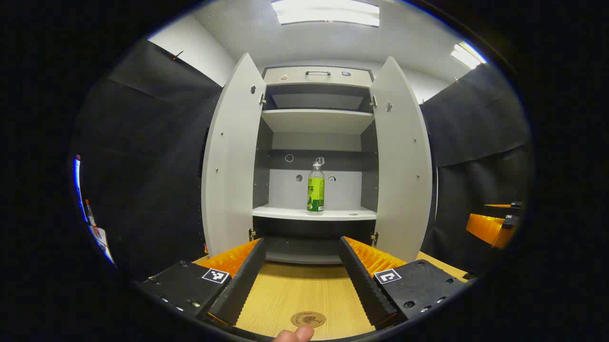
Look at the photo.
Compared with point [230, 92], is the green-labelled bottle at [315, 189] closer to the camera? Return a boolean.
false
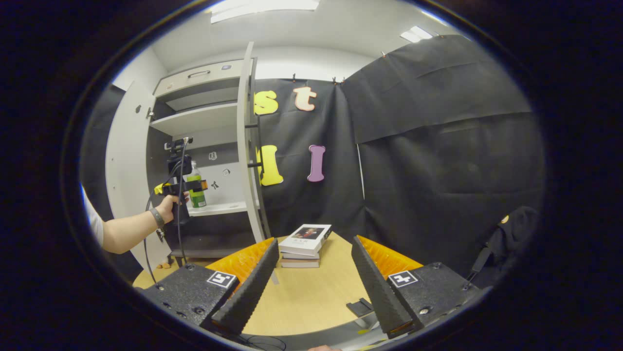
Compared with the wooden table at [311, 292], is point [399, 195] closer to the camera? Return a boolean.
false
